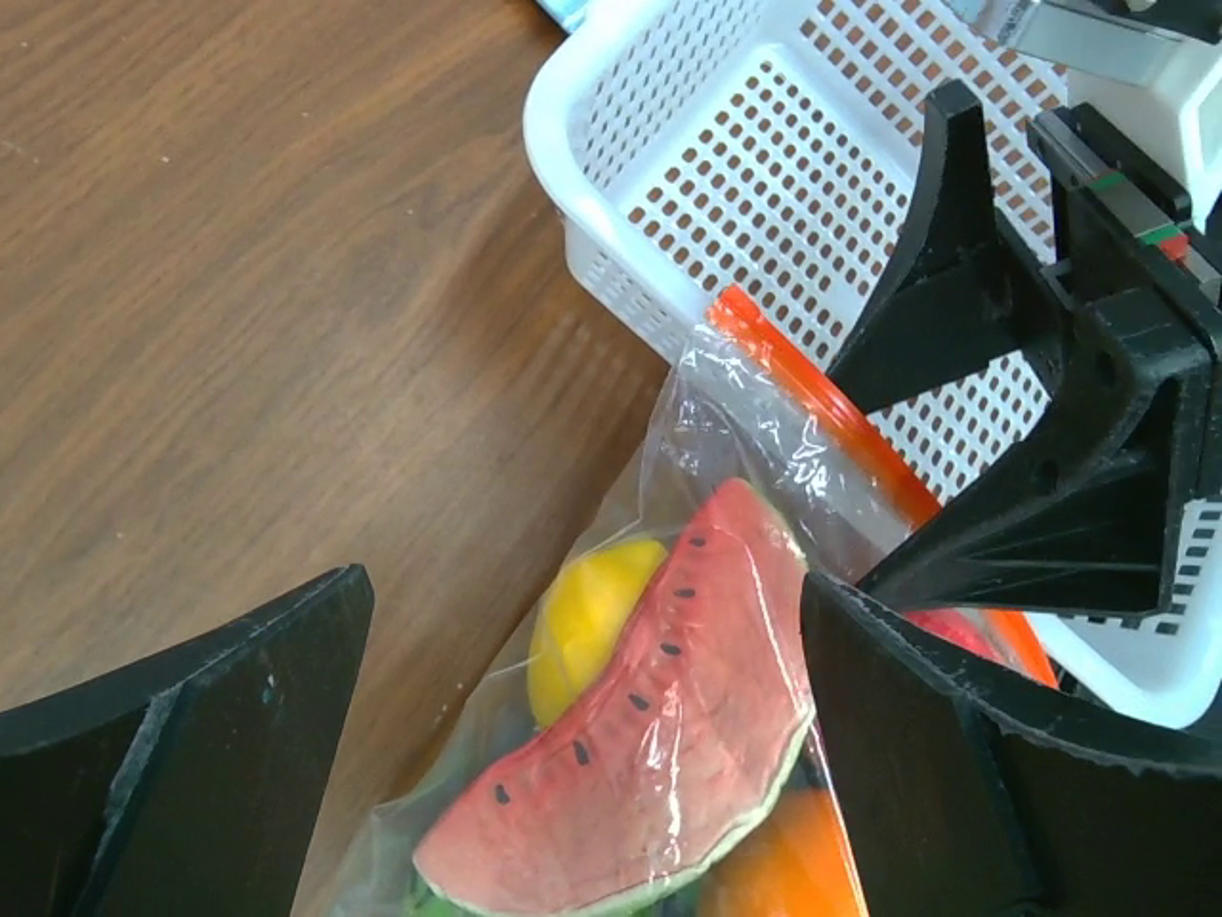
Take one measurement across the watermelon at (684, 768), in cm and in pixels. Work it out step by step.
Physical size ≈ 5.8 cm
Opposite edges: (589, 687), (752, 826)
Apparent size = sqrt((752 - 589)^2 + (826 - 687)^2) = 214 px
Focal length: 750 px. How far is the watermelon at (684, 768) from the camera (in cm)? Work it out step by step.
Depth = focal length * physical size / apparent size = 750 * 5.8 / 214 = 20.3 cm
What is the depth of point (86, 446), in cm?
26.5
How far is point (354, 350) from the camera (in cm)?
30.3
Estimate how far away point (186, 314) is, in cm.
28.3
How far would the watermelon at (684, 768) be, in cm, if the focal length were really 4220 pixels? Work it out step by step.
Depth = focal length * physical size / apparent size = 4220 * 5.8 / 214 = 114.4 cm
